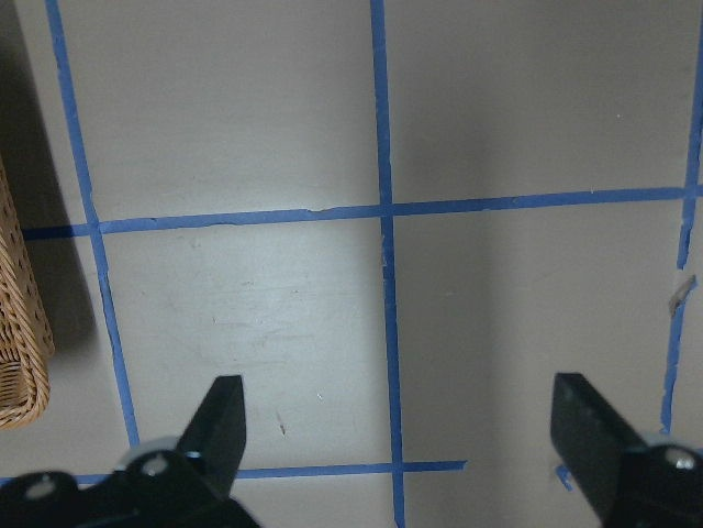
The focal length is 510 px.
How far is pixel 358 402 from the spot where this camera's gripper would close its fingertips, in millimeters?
310

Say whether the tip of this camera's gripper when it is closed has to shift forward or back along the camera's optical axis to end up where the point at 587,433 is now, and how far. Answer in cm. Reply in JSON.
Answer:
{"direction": "back", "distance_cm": 3.7}

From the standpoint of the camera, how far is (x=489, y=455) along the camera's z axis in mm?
469

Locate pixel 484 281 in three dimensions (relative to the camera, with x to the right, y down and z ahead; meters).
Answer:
(0.103, 0.016, 0.425)

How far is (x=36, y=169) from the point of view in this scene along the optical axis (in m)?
0.41

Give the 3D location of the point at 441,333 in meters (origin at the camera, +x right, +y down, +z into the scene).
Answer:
(0.068, 0.061, 0.438)

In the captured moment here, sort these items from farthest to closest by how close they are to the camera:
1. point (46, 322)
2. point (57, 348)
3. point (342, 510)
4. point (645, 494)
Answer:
point (342, 510)
point (57, 348)
point (46, 322)
point (645, 494)

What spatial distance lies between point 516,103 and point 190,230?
274 millimetres

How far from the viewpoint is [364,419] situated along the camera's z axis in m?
0.46

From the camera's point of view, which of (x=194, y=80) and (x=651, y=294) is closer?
(x=194, y=80)

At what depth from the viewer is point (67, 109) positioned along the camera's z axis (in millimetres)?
395

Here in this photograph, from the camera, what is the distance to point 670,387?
44.8 cm

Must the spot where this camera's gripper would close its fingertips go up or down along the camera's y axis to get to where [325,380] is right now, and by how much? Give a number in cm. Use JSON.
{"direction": "down", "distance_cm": 6.5}

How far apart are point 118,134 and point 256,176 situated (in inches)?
4.38

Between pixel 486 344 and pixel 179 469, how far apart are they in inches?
14.61

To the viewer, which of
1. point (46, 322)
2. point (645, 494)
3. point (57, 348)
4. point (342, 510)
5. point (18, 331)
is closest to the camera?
point (645, 494)

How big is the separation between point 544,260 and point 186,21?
1.087 feet

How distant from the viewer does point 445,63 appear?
382 mm

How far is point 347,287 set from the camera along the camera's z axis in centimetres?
42.8

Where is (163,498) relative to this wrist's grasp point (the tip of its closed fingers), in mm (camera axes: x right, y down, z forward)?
(-46, 2, -70)

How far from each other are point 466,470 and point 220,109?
379 mm

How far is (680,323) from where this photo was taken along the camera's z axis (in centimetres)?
43.2

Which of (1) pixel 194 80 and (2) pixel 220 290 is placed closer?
(1) pixel 194 80

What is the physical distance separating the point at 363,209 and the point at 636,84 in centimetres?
22.5

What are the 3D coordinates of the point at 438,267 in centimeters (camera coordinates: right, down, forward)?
(6.4, 0.5, 42.3)

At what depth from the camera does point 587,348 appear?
43.9 centimetres

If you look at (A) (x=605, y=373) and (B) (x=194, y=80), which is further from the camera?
(A) (x=605, y=373)
